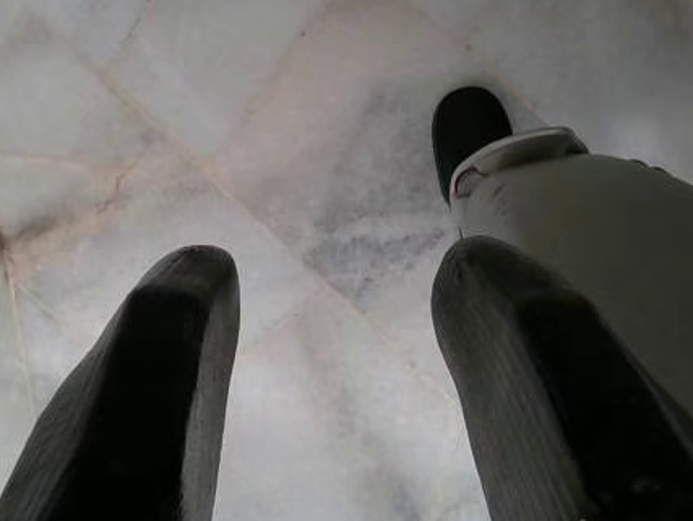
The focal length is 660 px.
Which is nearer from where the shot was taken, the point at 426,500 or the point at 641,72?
the point at 641,72

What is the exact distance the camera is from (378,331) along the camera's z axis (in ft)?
2.237

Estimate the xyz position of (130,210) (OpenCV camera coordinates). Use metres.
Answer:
(-0.229, -0.054, 0.683)

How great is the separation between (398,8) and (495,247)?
57.1 centimetres

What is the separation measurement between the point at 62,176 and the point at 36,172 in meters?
0.031

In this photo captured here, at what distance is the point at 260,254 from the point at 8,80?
1.081 feet

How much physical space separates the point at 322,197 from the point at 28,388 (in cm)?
41.5

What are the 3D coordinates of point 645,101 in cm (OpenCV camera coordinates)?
(27.0, -14.5, 61.4)

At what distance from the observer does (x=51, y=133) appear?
67.7 centimetres

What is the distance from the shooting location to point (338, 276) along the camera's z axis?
0.674m

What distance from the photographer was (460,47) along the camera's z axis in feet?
2.028

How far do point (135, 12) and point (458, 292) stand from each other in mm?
647

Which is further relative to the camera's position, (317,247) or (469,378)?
(317,247)

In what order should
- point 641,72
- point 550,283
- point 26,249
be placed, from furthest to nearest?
point 26,249 > point 641,72 > point 550,283

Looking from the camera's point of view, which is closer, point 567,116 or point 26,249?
point 567,116

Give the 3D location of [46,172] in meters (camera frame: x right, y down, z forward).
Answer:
(-0.324, -0.095, 0.687)

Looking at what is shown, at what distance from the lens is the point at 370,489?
0.723 metres

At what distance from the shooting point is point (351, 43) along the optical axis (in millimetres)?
626

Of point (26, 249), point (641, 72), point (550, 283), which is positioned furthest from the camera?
point (26, 249)

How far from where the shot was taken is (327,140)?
646 mm

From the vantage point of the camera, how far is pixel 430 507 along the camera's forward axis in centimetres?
71.9

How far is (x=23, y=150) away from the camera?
2.247 feet

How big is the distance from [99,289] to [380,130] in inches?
13.70
